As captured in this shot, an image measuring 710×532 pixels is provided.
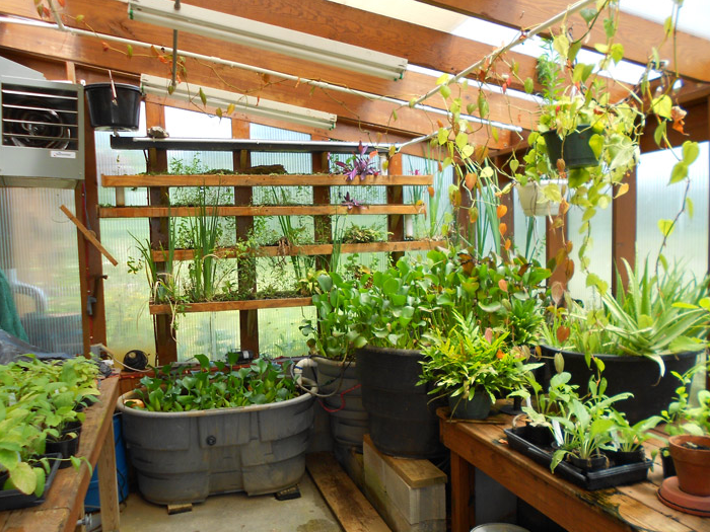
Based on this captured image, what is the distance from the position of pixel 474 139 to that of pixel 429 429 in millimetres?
2280

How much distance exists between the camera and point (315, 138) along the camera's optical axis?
13.8ft

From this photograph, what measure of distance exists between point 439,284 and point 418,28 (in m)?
1.25

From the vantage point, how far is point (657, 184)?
285 centimetres

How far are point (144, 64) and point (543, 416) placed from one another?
3.12m

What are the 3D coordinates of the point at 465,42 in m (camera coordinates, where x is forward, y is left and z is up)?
(2.79, -0.55, 1.11)

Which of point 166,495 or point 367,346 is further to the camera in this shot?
point 166,495

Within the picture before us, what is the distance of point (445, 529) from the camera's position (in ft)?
7.39

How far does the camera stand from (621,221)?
3.07 m

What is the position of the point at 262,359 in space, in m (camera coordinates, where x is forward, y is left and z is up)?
(3.12, 0.53, -0.53)

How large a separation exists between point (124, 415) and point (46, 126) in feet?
5.10

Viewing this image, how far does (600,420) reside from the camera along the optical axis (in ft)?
4.66

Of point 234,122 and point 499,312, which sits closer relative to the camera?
point 499,312

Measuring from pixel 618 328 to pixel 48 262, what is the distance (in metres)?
3.25

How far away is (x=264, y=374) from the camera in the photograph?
3100 mm

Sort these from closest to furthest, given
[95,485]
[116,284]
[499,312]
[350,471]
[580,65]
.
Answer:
[580,65]
[499,312]
[95,485]
[350,471]
[116,284]

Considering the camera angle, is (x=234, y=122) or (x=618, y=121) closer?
(x=618, y=121)

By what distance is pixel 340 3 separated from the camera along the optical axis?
2.59m

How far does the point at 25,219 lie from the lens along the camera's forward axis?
11.1 feet

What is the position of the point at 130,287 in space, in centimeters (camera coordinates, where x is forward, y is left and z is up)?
(362, 148, -14)

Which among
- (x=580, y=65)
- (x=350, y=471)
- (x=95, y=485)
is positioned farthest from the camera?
(x=350, y=471)

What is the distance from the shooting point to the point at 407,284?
7.99ft

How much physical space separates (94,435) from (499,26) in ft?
7.93
